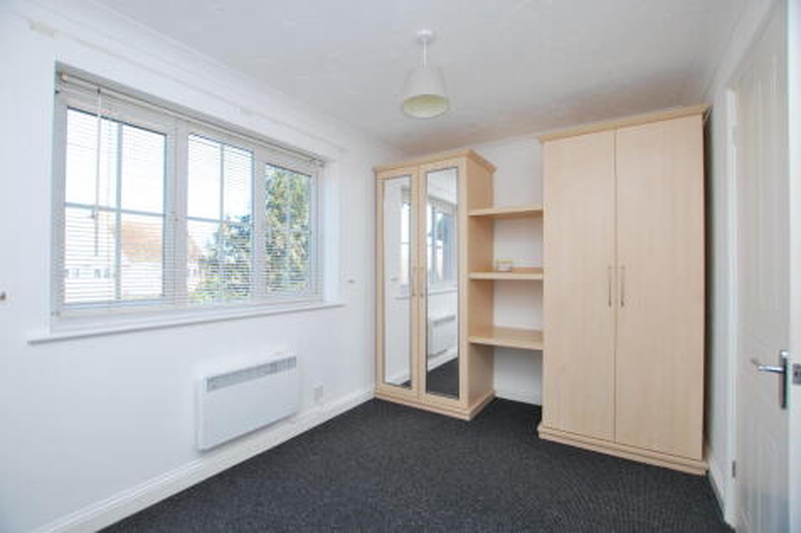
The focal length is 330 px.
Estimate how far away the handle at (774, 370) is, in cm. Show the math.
Edge pixels: (751, 358), (786, 408)
Physical size ≈ 17.4 cm
Size in pixels = √((786 − 751)² + (408 − 358)²) = 61 px
Depth = focal length × physical size ÷ size in pixels = 330 × 17.4 ÷ 61 = 94.1 cm
